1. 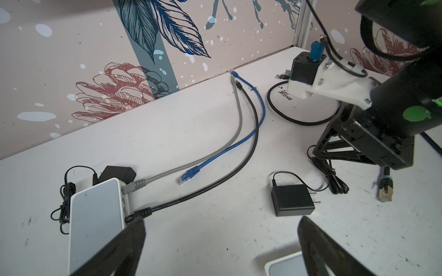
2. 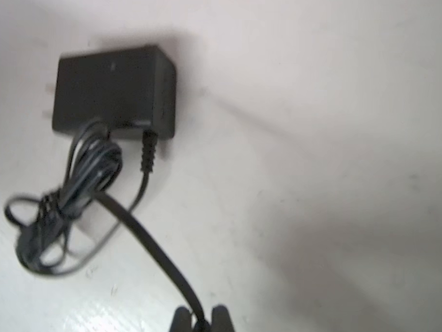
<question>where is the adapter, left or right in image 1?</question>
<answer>right</answer>
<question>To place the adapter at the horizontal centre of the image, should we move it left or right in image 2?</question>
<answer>right</answer>
